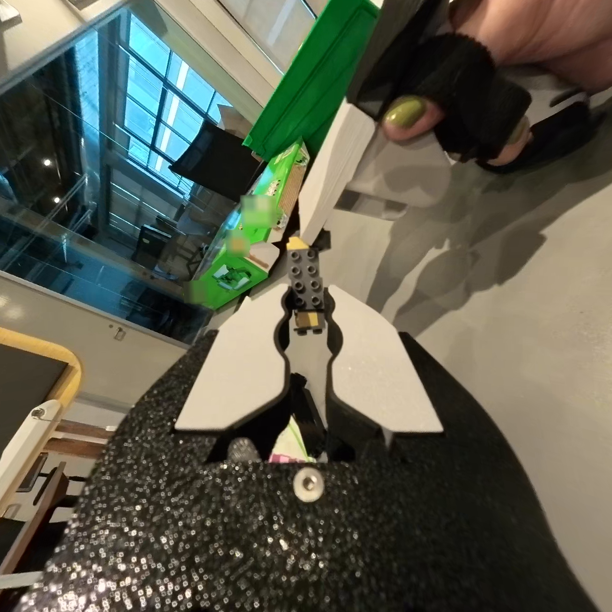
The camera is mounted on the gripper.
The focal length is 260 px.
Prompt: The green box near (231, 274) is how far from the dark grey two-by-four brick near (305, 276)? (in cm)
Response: My estimate is 32.0 centimeters.

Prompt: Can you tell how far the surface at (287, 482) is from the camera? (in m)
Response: It's 0.050 meters away.

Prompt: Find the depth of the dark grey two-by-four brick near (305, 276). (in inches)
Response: Estimated at 5.2 inches.

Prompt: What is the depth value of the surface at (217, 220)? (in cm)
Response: 370.0 centimeters from the camera.

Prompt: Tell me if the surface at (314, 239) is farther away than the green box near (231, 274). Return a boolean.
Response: False

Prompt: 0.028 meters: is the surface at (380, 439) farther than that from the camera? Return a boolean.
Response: True

